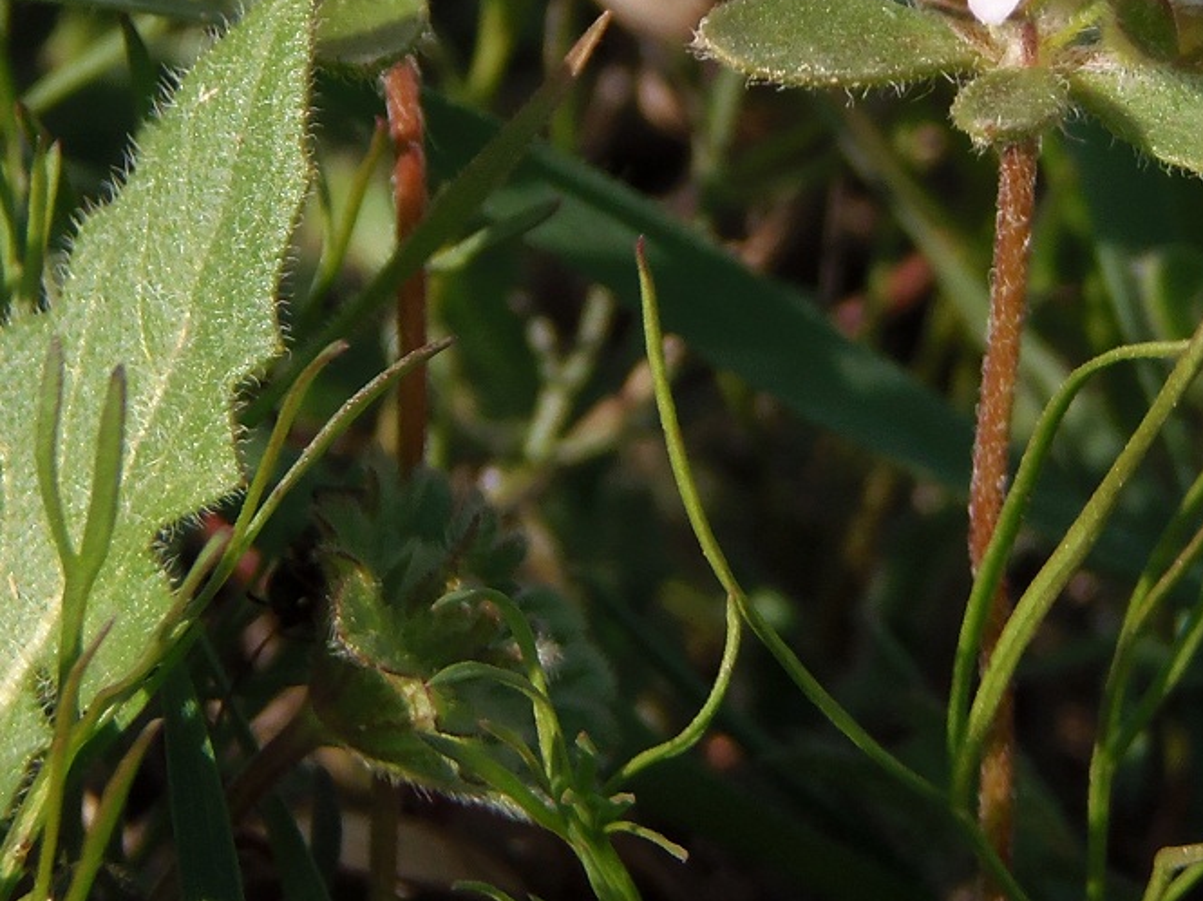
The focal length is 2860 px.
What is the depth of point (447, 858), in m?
0.132
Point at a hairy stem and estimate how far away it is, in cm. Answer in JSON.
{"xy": [981, 532], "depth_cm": 11.2}
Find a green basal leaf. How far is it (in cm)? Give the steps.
Pixel: (834, 40)
Endpoints: (697, 33), (979, 47)
Apparent size = √((979 - 697)² + (47 - 33)²) = 282 px
True size ≈ 1.1 cm
Distance from the camera = focal length × true size / apparent size = 2860 × 1.1 / 282 = 11.2 cm
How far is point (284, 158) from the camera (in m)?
0.109
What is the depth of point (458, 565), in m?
0.114
